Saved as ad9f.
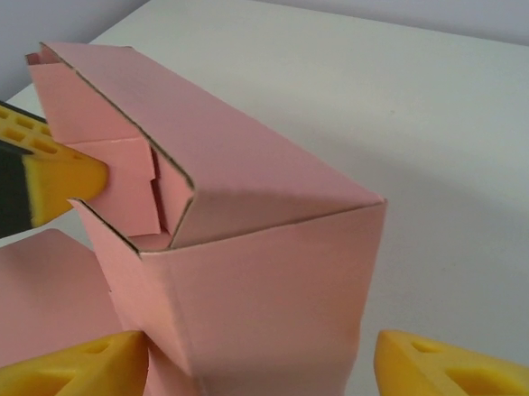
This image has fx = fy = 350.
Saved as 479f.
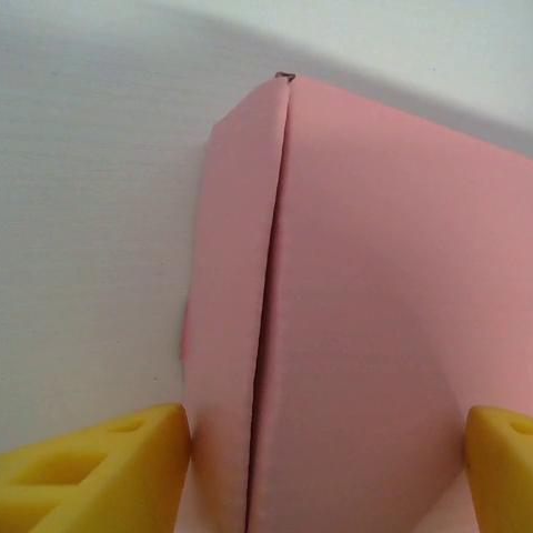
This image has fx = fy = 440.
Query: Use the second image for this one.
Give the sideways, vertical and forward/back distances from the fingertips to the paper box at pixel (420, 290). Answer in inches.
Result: Move 1 inch right, 1 inch up and 1 inch forward.
